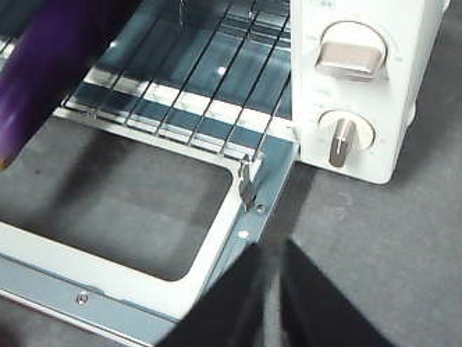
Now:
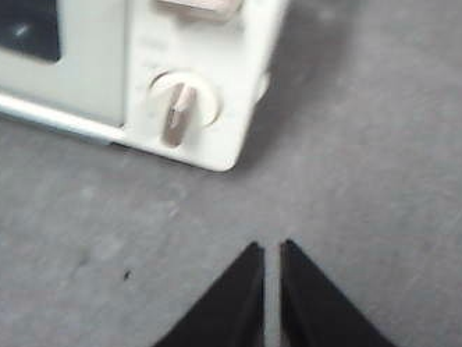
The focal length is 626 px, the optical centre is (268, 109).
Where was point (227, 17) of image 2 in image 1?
[374, 74]
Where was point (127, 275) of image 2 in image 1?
hidden
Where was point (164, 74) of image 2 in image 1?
[329, 111]
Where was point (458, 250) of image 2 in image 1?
out of view
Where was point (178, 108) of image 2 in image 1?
[341, 138]
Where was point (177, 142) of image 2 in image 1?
[341, 163]
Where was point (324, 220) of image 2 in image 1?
out of view
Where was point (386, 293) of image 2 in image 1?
out of view
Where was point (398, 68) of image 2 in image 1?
out of view
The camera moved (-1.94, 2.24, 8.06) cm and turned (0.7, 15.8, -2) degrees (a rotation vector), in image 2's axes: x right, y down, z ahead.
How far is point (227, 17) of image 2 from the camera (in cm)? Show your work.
In image 1: (374, 74)
Lens distortion: small
Without the rotation = (374, 74) rotated by (-0.7, -15.8, 2) degrees = (201, 83)
Shift in y = 83 - 17 = 66 px
Pixels from centre = 83 - 109 = -26 px
Depth = (focal length · move down - pixels from centre · move ahead) / shift = (626 · 2.24 - (-26) · 8.06) / 66 = (1402.24 - (-209.56)) / 66 = 1611.8 / 66 = 24.4 cm
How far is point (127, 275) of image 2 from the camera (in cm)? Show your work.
In image 1: hidden, so can't triangulate
Depth ≈ 33.7 cm
